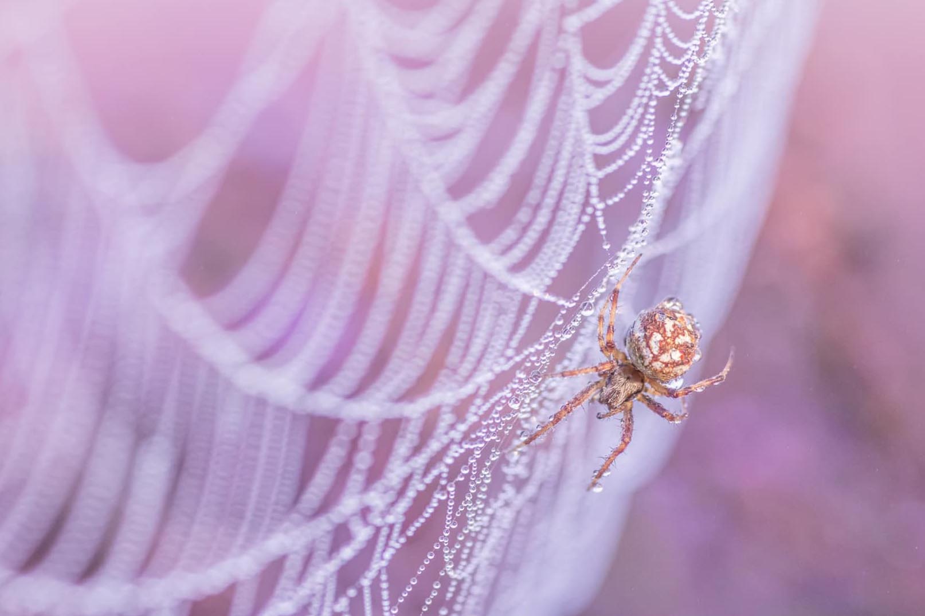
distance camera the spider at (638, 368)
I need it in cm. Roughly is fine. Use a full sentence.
Seen from the camera, the spider at (638, 368) lies at a depth of 7 centimeters.
